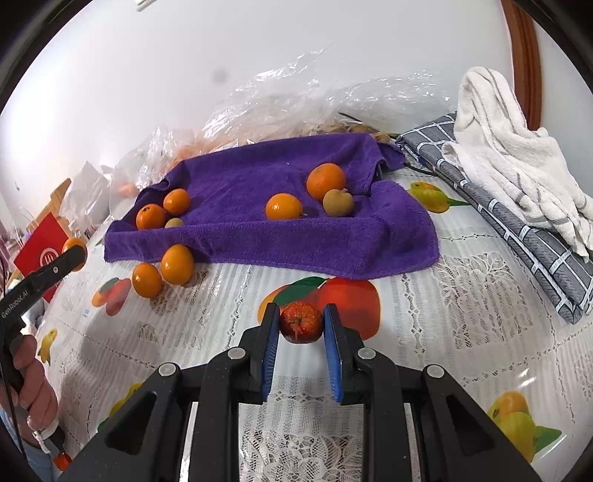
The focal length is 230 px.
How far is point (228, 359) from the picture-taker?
0.072 m

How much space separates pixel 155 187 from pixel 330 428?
373 mm

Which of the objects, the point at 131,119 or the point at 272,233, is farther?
the point at 131,119

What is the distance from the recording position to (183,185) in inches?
13.27

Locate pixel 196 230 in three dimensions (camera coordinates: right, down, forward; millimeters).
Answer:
(-90, -19, 182)

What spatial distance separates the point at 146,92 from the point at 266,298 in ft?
1.907

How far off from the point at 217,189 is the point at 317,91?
229 millimetres

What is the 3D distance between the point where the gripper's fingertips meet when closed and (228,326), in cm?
6.0

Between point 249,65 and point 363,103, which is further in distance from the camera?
point 249,65

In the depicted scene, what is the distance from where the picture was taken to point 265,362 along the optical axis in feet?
0.249

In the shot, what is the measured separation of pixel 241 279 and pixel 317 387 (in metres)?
0.104

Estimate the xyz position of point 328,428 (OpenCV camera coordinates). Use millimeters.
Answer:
(15, 93, 94)

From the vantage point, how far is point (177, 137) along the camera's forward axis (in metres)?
0.372

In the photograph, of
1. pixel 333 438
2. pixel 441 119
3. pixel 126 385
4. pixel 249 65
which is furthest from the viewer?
pixel 249 65

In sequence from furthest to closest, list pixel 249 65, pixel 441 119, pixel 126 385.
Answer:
pixel 249 65
pixel 441 119
pixel 126 385

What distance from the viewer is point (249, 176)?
31.1 cm

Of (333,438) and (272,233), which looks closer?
(333,438)

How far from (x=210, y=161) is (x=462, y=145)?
37.4 cm

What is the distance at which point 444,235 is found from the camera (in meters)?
0.174

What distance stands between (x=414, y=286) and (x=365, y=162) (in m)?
0.157

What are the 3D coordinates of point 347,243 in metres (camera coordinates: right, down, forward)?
(0.032, -0.006, 0.154)

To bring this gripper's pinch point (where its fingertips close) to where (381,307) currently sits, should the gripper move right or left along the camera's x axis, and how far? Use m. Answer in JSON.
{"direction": "right", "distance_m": 0.052}

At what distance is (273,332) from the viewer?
0.096 m

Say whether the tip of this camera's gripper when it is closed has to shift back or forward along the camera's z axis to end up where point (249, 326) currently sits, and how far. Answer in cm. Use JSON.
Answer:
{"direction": "forward", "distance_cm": 2.0}

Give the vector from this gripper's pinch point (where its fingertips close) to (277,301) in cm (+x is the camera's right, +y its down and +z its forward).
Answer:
(-1.8, -0.1, 3.1)

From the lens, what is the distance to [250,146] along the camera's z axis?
325 millimetres

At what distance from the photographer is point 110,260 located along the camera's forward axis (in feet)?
0.790
